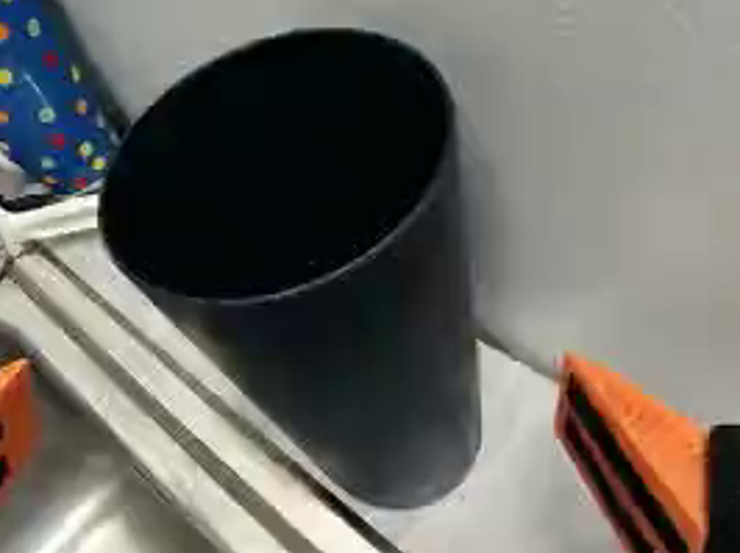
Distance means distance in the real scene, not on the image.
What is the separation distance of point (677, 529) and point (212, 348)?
0.098m

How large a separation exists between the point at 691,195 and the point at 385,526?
0.169 m

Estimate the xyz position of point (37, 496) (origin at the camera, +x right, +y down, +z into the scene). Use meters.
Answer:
(-0.246, 0.163, 0.479)

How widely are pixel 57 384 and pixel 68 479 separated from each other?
0.579 ft

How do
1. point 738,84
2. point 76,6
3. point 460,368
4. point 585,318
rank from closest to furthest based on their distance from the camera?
1. point 738,84
2. point 460,368
3. point 585,318
4. point 76,6

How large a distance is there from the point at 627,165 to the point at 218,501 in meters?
0.212

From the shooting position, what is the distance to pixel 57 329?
0.356 meters

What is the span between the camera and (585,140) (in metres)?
0.177

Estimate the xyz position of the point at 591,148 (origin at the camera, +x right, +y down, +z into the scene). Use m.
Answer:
(0.057, -0.034, 0.179)

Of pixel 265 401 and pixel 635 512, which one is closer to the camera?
pixel 635 512

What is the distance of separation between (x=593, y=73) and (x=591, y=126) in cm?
1.7

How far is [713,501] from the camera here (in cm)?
12.1

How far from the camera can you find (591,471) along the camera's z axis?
0.577 ft

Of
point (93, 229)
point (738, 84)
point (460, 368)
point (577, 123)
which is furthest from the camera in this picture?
point (93, 229)

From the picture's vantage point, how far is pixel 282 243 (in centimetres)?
21.9

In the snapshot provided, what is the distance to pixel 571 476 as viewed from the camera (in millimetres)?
266

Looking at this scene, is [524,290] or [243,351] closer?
[243,351]

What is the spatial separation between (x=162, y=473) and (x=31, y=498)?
0.249m

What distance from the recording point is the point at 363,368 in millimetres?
163

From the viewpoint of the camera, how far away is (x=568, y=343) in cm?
26.3

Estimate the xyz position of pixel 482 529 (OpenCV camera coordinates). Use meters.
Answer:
(0.041, 0.094, 0.262)

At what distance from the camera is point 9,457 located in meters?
0.164

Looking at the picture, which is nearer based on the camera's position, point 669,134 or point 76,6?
point 669,134
